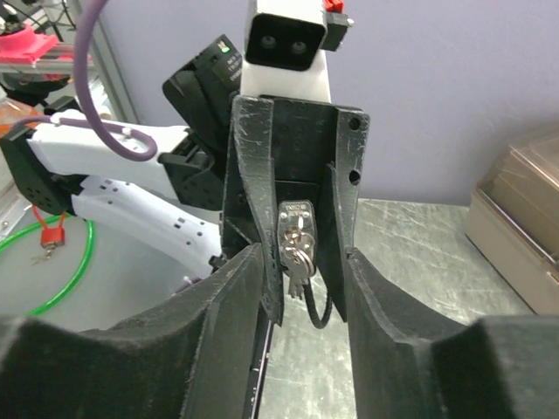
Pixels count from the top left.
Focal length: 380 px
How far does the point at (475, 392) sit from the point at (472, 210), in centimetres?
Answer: ~67.1 centimetres
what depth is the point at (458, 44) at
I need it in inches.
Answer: Maybe 21.1 inches.
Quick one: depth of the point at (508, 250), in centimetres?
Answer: Maybe 56.3 centimetres.
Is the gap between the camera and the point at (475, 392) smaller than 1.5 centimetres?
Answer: no
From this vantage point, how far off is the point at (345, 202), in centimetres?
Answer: The point at (345, 202) sits about 21.9 centimetres away.
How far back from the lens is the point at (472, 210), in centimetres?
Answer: I'd estimate 62.5 centimetres.
